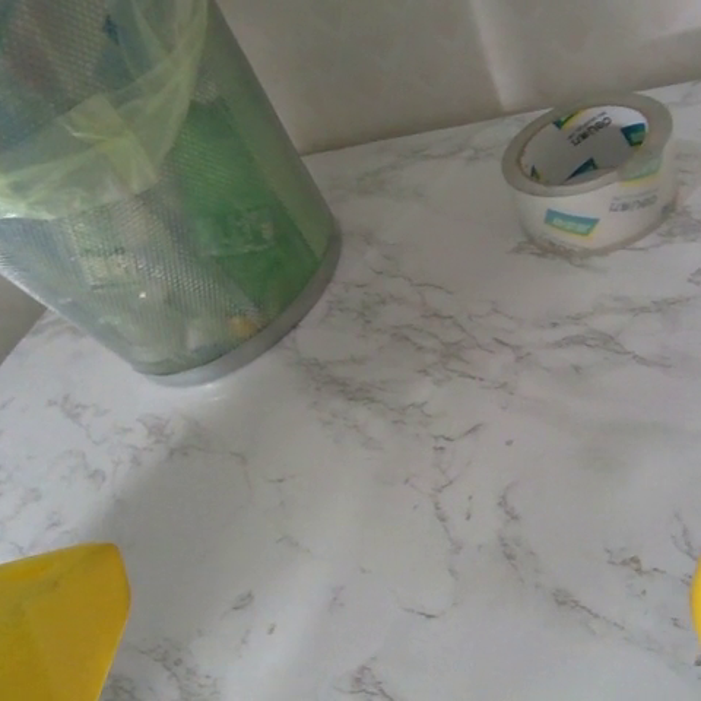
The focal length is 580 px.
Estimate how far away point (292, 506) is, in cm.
33.2
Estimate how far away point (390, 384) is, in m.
0.359
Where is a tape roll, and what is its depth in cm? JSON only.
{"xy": [615, 138], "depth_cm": 37.8}
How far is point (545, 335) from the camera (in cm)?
33.3
